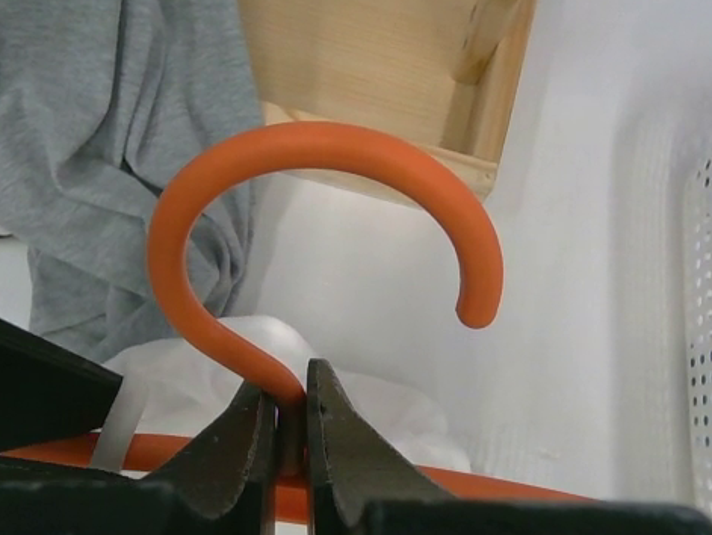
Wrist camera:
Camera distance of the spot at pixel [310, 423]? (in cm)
10.3 centimeters
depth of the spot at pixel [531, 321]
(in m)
0.371 meters
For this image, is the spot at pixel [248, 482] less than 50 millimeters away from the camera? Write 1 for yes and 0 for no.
0
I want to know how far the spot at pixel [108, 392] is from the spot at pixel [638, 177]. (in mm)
374 millimeters
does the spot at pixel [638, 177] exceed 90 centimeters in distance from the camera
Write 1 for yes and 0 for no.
0
